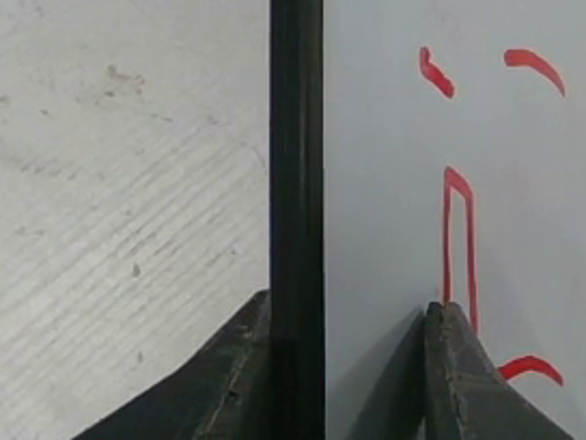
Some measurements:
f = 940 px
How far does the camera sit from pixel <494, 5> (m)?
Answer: 0.186
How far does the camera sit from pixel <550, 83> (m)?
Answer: 0.212
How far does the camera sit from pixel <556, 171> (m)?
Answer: 0.213
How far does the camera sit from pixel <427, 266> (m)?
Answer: 0.153
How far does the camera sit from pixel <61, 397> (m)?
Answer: 0.370
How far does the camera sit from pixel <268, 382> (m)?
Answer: 0.120
